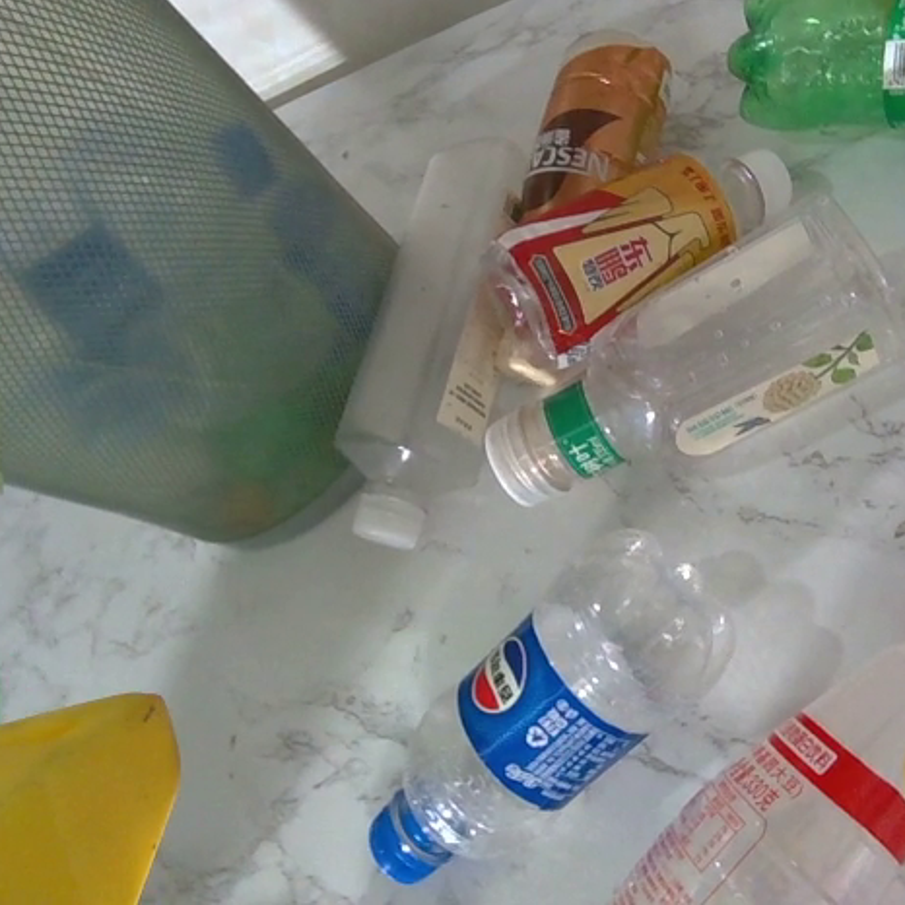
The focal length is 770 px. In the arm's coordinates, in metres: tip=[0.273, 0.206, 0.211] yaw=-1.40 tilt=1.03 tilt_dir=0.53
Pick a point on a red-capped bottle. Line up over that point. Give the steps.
Red-capped bottle: pixel (849, 750)
Spot straight below the gripper: (819, 806)
Error right in the image ≈ 0.010 m
Error up in the image ≈ 0.015 m
Image right, in the arm's axes = (cos(yaw), sin(yaw)) = (cos(-1.40), sin(-1.40)) = (0.170, -0.985)
Image up, in the arm's axes = (-sin(yaw), cos(yaw)) = (0.985, 0.170)
Move = error right × image right + error up × image up = 0.010 × (0.170, -0.985) + 0.015 × (0.985, 0.170) = (0.016, -0.007) m
Target = tip + move = (0.273, 0.206) + (0.016, -0.007) = (0.289, 0.199) m
Length of the move = √(0.016² + (-0.007)²) = 0.017 m
Lined up to begin with (within 0.02 m)? 0.017 < 0.02, so yes
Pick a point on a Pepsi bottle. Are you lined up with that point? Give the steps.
Pepsi bottle: pixel (558, 721)
Spot straight below the gripper: (819, 806)
Error right in the image ≈ -0.075 m
Error up in the image ≈ 0.027 m
Image right, in the arm's axes = (cos(yaw), sin(yaw)) = (cos(-1.40), sin(-1.40)) = (0.170, -0.985)
Image up, in the arm's axes = (-sin(yaw), cos(yaw)) = (0.985, 0.170)
Move = error right × image right + error up × image up = -0.075 × (0.170, -0.985) + 0.027 × (0.985, 0.170) = (0.014, 0.078) m
Target = tip + move = (0.273, 0.206) + (0.014, 0.078) = (0.287, 0.284) m
Length of the move = √(0.014² + 0.078²) = 0.079 m
Lined up (within 0.02 m)? 0.079 ≥ 0.02, so no
